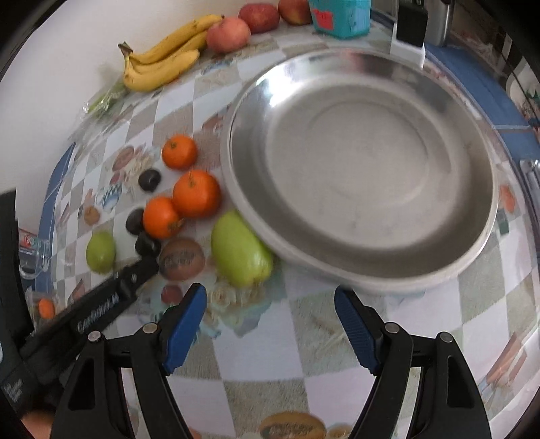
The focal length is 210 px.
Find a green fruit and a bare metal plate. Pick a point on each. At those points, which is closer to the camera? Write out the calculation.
Green fruit: at (242, 258), depth ≈ 12.1 cm
Bare metal plate: at (353, 163), depth ≈ 14.8 cm
Compare the depths: 12.1 < 14.8
Answer: green fruit
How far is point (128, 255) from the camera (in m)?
0.19
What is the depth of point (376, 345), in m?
0.06
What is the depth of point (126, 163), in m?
0.23
